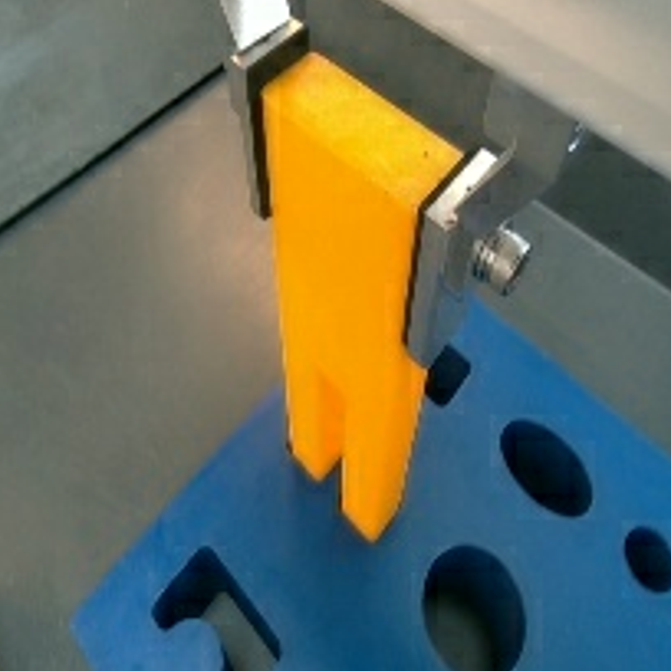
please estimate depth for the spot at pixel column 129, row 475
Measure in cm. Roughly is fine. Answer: 29 cm, roughly.
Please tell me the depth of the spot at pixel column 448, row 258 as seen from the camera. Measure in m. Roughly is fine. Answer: The camera is 0.11 m from the spot at pixel column 448, row 258.
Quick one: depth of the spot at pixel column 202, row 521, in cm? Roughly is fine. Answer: Estimated at 23 cm.
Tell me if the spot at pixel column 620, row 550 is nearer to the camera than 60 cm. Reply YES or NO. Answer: YES
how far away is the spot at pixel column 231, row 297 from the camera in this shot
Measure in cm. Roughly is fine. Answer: Maybe 35 cm.
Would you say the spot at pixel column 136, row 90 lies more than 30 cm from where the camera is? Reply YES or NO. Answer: YES
